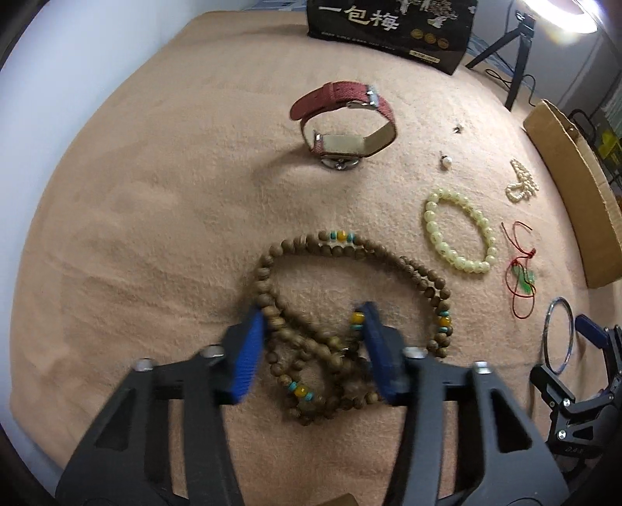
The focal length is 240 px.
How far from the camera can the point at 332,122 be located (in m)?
0.168

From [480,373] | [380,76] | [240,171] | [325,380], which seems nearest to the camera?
[480,373]

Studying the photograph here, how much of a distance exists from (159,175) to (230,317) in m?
0.113

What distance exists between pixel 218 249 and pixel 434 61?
37.5cm

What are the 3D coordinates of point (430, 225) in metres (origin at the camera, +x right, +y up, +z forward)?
(0.073, 0.012, 0.135)

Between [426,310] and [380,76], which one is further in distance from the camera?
[380,76]

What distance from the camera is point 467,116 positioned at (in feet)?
0.650

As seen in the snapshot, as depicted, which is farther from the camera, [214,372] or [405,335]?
[405,335]

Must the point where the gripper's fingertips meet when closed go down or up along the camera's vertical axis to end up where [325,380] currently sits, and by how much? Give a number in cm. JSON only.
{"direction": "down", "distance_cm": 3.2}

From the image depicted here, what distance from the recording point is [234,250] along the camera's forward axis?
126 millimetres

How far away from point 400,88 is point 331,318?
0.237 meters

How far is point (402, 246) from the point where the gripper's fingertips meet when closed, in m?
0.063

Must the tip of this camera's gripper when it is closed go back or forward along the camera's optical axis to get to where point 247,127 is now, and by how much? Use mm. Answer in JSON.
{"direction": "forward", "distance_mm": 30}

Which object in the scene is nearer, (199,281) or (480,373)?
(480,373)

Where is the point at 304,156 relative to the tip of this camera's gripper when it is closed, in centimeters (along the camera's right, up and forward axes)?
(-0.4, 9.4, 2.1)

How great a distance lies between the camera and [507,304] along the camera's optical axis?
12.2 centimetres

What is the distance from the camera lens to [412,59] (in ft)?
0.810

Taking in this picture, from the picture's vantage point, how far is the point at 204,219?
13.1 centimetres

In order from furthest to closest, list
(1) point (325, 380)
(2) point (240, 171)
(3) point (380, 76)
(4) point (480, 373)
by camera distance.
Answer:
(3) point (380, 76) → (2) point (240, 171) → (1) point (325, 380) → (4) point (480, 373)

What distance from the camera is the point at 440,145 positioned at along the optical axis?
0.170 m

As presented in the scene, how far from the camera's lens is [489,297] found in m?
0.124

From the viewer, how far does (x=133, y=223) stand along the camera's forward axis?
0.127 metres

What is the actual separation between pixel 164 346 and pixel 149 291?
0.107 feet

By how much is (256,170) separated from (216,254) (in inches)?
2.34

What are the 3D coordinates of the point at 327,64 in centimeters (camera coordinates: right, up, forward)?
(1.8, 20.0, 21.0)

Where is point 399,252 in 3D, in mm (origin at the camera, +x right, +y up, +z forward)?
(50, -4, 132)

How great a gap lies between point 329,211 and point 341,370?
0.087m
